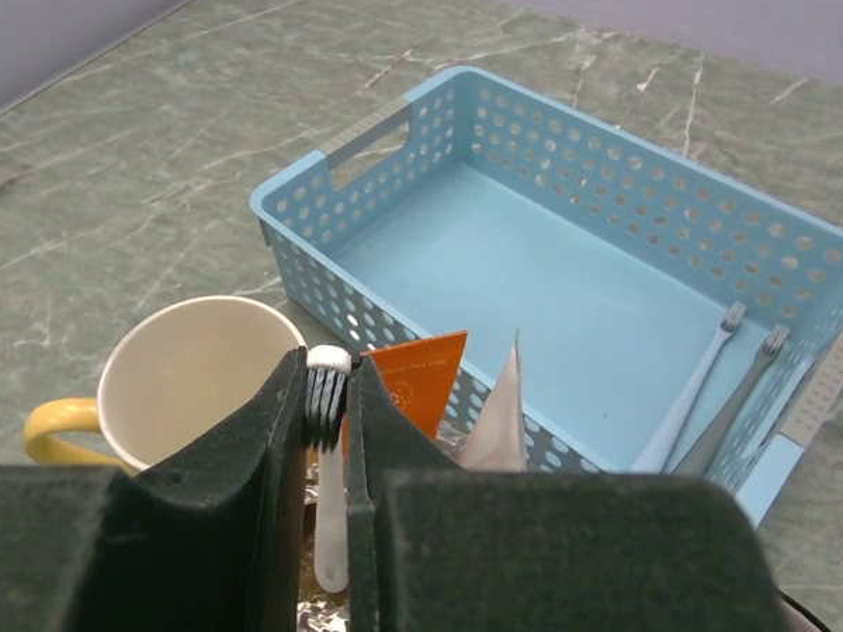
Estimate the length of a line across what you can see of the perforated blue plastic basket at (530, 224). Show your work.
Real span ~ 29.9 cm
Edge pixels: (290, 167), (828, 412)
Apparent span = sqrt((828 - 290)**2 + (412 - 167)**2) = 591 px
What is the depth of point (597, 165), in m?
0.409
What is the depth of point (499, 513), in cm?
3.2
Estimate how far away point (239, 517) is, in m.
0.060
